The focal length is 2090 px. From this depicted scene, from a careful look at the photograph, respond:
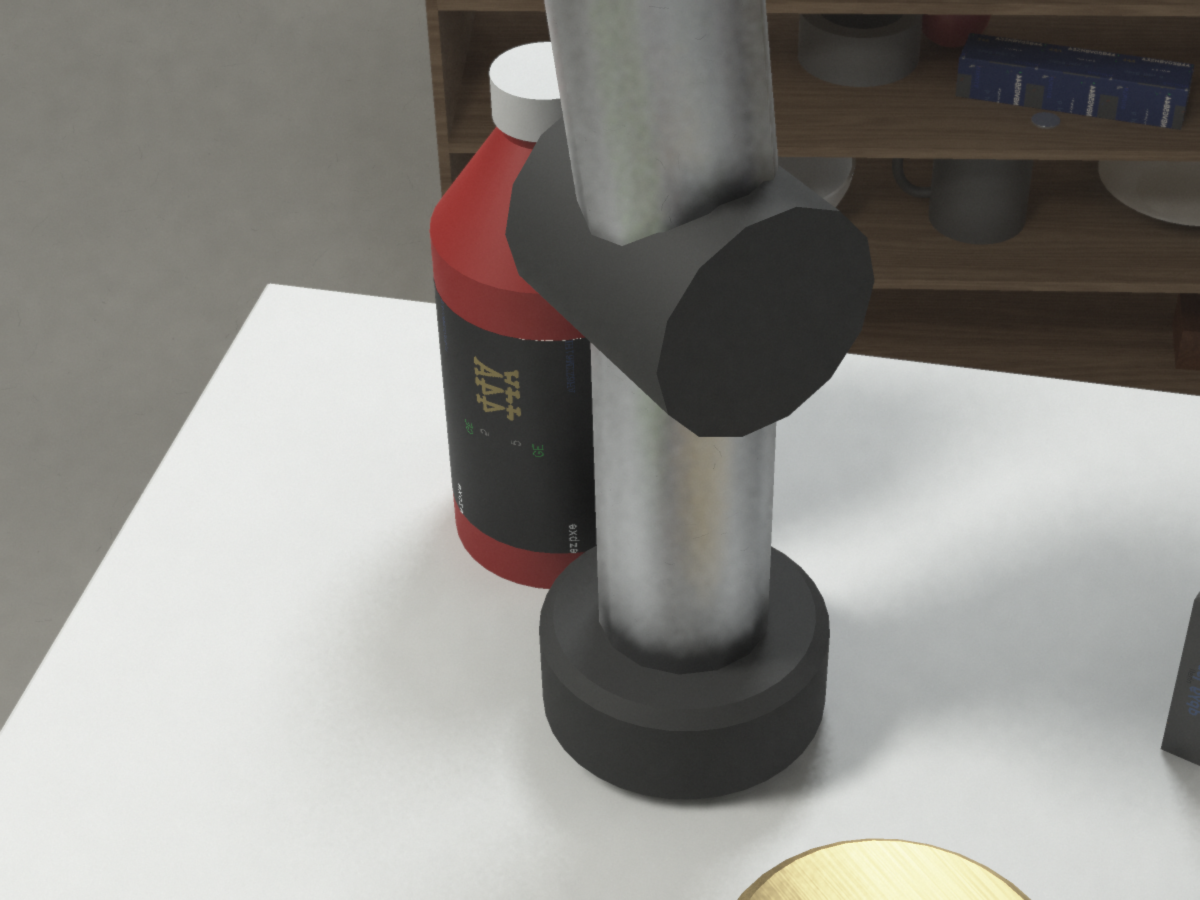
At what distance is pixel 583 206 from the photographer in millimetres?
475

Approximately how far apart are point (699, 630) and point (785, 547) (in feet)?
0.34

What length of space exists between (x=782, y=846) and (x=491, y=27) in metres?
1.46

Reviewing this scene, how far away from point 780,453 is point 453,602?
12.2 centimetres

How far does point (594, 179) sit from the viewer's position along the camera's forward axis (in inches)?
18.16

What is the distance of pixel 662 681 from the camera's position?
55.2 centimetres

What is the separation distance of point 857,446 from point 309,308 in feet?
0.67

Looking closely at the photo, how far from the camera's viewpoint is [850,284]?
482mm

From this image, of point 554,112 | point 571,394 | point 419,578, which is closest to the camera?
point 554,112

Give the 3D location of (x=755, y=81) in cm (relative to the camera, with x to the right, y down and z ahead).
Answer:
(3.3, -7.9, 44.7)

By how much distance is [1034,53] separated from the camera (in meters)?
1.79

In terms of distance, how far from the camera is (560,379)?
0.58 metres

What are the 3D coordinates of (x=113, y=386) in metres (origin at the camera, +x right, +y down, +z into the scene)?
(-0.510, -0.067, 2.197)

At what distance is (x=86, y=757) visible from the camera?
58.2 centimetres

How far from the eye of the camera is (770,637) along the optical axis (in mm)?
563

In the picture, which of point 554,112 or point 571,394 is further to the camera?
point 571,394

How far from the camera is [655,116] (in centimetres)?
44.0

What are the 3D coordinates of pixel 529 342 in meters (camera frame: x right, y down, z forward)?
(-0.019, -0.029, 0.570)

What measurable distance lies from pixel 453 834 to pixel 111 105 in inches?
87.37

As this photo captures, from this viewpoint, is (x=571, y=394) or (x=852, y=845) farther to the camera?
(x=571, y=394)

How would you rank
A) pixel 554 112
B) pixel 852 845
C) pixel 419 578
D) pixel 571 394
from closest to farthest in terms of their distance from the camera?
pixel 852 845 → pixel 554 112 → pixel 571 394 → pixel 419 578

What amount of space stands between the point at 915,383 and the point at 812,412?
3.8 centimetres
